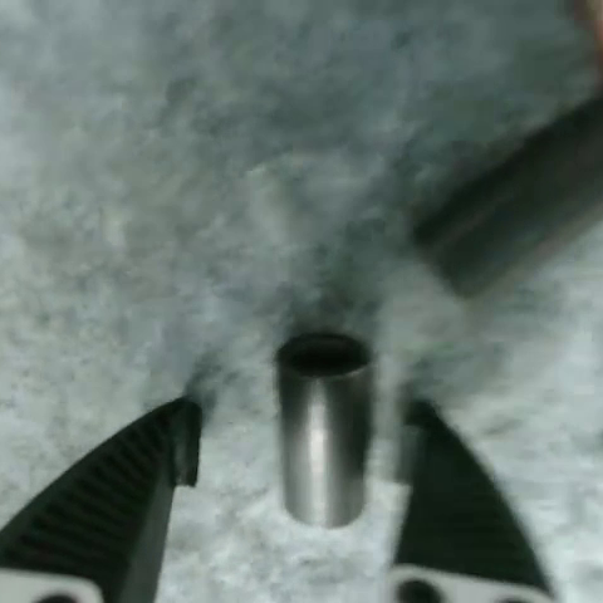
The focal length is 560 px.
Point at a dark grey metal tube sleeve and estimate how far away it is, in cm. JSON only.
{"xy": [323, 408], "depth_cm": 10.8}
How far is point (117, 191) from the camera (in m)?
0.10
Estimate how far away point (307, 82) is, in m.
0.09
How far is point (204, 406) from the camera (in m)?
0.12
